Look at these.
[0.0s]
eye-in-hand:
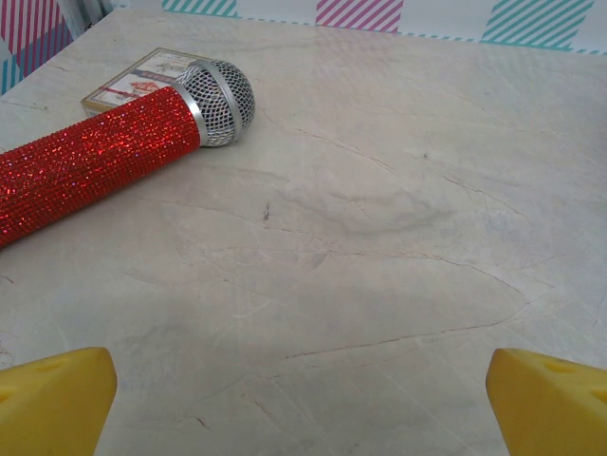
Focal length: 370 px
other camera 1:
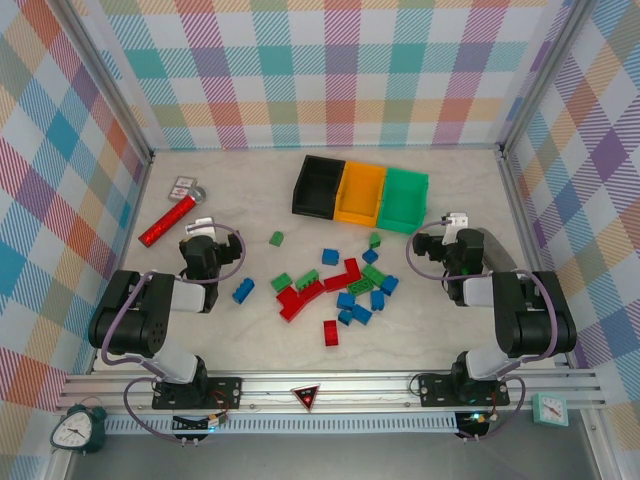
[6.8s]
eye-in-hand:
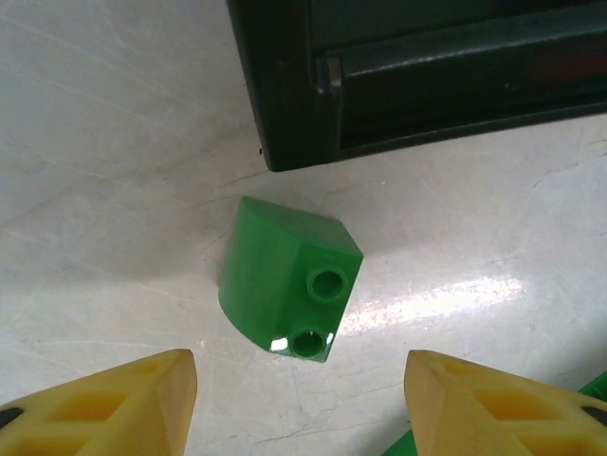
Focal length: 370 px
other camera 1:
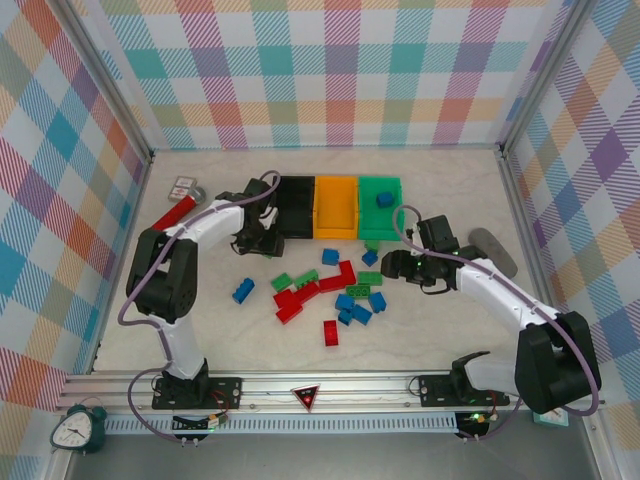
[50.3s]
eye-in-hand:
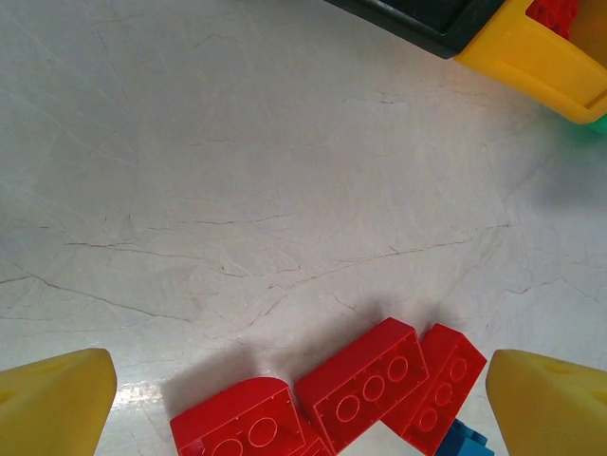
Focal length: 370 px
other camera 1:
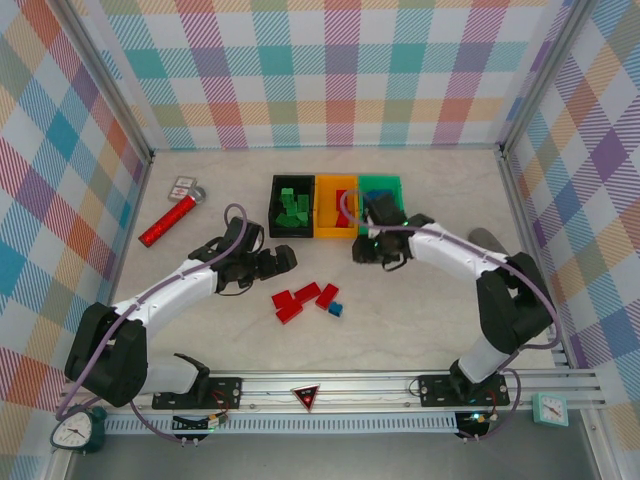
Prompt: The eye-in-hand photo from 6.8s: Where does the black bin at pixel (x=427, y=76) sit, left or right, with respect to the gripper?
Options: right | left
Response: right

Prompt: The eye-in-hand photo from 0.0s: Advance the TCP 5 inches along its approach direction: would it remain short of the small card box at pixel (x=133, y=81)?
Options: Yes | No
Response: Yes

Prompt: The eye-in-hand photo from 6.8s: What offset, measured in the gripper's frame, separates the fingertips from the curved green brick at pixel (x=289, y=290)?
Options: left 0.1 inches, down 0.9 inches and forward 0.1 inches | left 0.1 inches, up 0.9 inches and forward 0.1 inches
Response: left 0.1 inches, up 0.9 inches and forward 0.1 inches

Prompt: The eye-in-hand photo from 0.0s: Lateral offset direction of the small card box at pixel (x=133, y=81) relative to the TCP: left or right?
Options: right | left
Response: left

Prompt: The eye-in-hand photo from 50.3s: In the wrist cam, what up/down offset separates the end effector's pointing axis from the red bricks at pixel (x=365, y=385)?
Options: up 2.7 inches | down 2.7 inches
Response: down 2.7 inches

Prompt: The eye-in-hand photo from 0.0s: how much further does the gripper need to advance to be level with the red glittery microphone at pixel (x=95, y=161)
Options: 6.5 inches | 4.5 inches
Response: 4.5 inches

